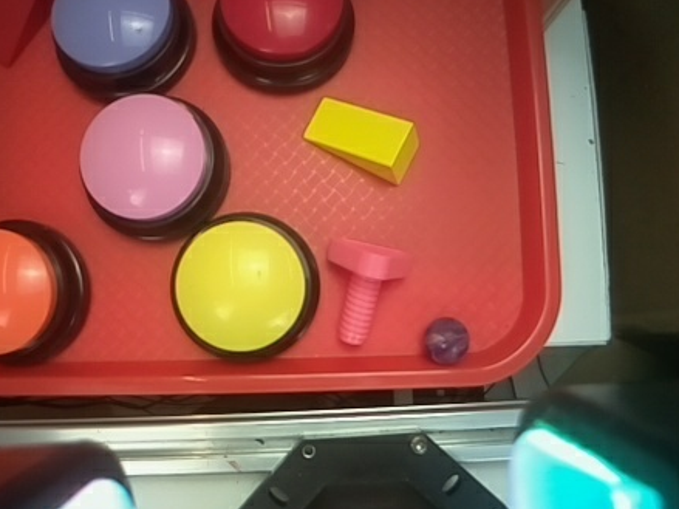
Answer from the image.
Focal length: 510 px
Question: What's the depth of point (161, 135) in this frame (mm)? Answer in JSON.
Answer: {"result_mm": 278}

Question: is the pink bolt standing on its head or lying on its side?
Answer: the pink bolt is lying on its side.

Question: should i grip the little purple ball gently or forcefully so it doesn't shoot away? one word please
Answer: gently

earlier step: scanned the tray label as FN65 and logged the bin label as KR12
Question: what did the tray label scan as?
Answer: the tray label scanned as FN65.

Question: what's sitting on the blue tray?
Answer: the tray is red, not blue

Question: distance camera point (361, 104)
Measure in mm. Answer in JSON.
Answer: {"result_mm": 317}

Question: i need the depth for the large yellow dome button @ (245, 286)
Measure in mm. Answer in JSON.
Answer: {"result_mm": 274}

